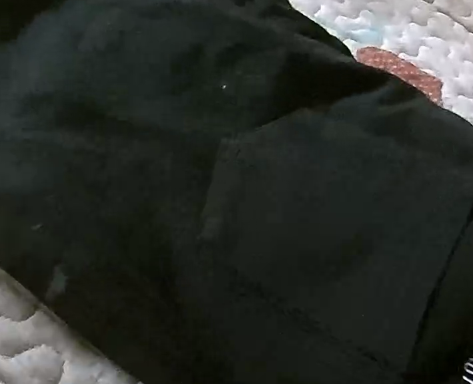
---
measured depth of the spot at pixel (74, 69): 6.7 inches
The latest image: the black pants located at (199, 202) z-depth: 5.9 inches
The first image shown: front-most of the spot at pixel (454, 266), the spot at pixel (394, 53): The spot at pixel (454, 266)
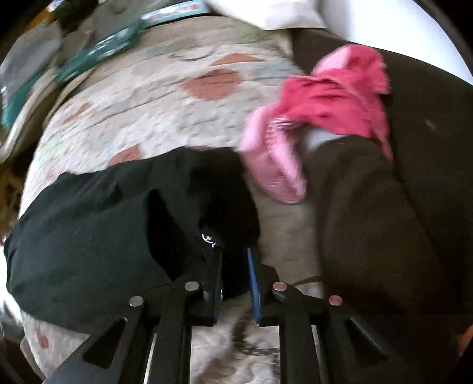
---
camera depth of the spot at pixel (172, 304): 2.5 inches
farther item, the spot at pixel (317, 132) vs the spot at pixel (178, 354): The spot at pixel (317, 132)
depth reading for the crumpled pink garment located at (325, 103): 5.7 inches
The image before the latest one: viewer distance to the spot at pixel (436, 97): 9.3 inches
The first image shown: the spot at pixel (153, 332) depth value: 5.3 inches
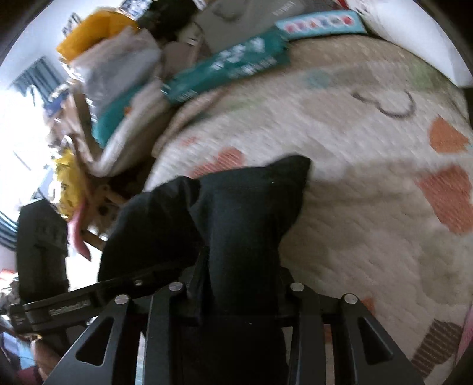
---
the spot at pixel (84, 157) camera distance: 23.0 inches
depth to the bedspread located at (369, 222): 5.4 inches
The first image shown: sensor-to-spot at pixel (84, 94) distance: 6.5 inches
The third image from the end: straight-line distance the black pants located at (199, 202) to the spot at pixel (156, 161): 0.9 inches
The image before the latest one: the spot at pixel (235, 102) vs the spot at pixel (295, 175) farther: The spot at pixel (235, 102)
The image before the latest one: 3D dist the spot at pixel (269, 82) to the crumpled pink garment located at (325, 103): 5.3 inches
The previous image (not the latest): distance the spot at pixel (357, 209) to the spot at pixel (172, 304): 5.2 inches
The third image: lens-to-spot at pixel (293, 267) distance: 6.2 inches
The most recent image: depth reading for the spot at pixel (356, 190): 5.9 inches
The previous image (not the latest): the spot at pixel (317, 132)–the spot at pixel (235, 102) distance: 4.8 inches
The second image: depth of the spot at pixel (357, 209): 4.4 inches
